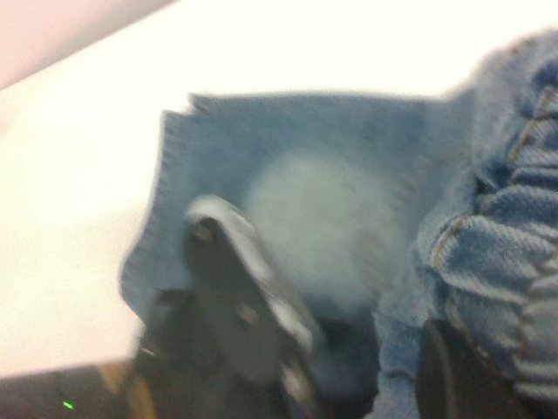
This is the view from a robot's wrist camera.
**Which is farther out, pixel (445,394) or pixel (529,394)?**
Pixel (529,394).

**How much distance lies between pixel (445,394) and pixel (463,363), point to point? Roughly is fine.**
~1 centimetre.

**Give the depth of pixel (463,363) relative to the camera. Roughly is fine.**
~10 centimetres.

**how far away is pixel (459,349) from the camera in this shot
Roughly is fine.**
~11 centimetres.

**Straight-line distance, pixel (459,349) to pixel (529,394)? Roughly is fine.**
~2 centimetres.

